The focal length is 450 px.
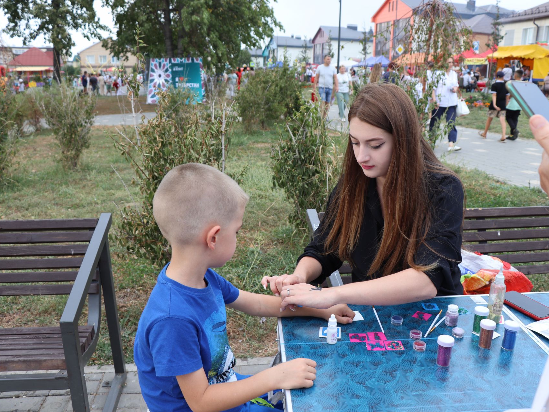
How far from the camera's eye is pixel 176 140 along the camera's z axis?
130 inches

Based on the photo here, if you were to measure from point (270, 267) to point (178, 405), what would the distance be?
256cm

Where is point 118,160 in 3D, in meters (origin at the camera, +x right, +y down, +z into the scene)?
(-3.06, -0.90, 8.98)

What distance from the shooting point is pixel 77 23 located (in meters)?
18.2

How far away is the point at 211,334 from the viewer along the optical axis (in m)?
1.53

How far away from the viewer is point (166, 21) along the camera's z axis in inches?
702

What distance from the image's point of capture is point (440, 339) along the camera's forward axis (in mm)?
1403

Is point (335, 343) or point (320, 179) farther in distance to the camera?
point (320, 179)

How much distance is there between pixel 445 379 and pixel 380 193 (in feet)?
3.07

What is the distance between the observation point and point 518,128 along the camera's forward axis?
12.2 metres

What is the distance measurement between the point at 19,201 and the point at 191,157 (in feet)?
13.3

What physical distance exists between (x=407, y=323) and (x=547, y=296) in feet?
2.46

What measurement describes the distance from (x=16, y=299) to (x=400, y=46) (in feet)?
16.9

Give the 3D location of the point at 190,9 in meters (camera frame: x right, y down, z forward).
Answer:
(-2.96, -6.98, 16.19)

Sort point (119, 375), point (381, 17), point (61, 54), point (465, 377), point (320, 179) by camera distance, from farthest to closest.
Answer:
point (381, 17)
point (61, 54)
point (320, 179)
point (119, 375)
point (465, 377)

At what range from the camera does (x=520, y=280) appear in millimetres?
2744

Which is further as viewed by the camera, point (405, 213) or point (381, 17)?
point (381, 17)

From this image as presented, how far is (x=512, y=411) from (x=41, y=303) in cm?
368

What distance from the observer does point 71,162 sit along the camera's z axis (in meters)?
7.77

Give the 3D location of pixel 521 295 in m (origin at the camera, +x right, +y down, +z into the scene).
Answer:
(1.05, 0.38, 1.91)

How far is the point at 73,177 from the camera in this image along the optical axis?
746 centimetres

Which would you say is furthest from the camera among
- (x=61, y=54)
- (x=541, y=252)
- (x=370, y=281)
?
(x=61, y=54)

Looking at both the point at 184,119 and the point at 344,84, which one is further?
the point at 344,84
